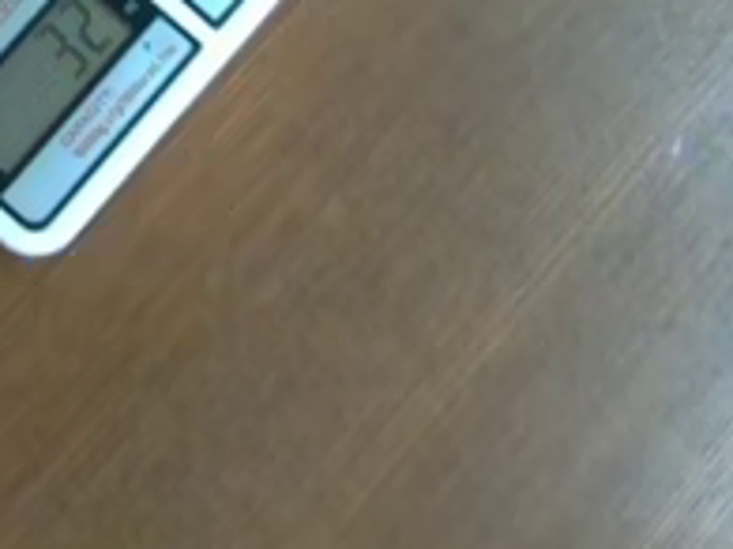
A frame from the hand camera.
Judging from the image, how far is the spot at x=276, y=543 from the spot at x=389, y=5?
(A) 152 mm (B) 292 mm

A

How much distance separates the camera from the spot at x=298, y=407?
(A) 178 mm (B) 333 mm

B

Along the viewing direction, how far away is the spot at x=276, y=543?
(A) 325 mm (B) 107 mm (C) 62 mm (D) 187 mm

A

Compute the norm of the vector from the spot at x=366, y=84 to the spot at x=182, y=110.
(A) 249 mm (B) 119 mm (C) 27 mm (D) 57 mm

D

